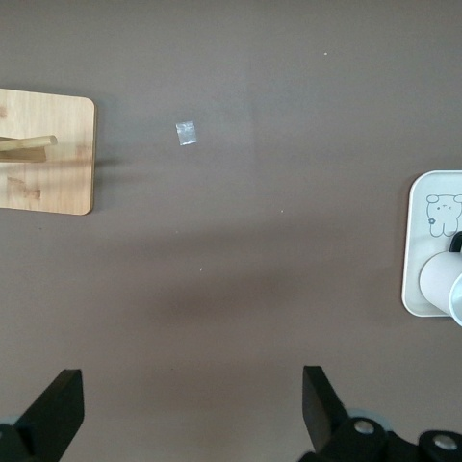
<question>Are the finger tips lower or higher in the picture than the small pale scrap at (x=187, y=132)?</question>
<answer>In the picture, the finger tips appear lower than the small pale scrap at (x=187, y=132).</answer>
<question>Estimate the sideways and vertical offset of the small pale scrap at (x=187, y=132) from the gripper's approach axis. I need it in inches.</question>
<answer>It's 1.3 in to the left and 6.8 in up in the gripper's frame.</answer>
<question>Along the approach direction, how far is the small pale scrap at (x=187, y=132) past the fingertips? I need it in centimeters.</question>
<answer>36.9 cm or so.</answer>
